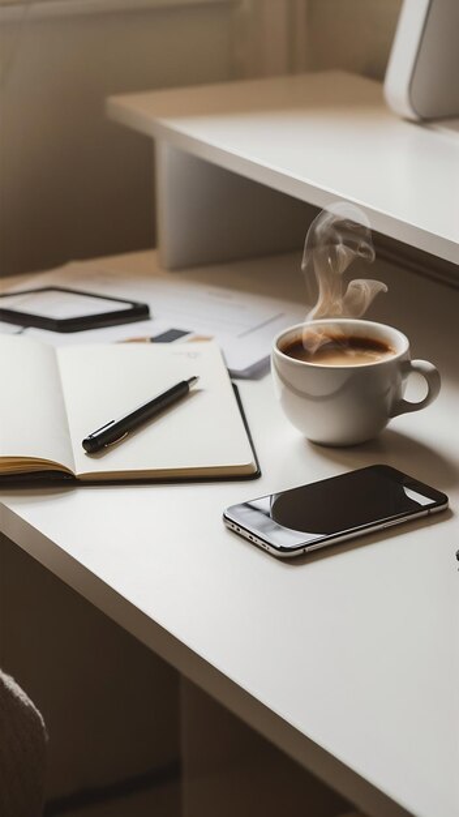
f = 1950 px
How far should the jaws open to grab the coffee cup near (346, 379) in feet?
0.3 ft

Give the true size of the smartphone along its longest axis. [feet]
0.5 ft

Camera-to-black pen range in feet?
4.6 ft

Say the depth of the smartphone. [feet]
4.2 ft

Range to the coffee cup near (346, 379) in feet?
4.4 ft

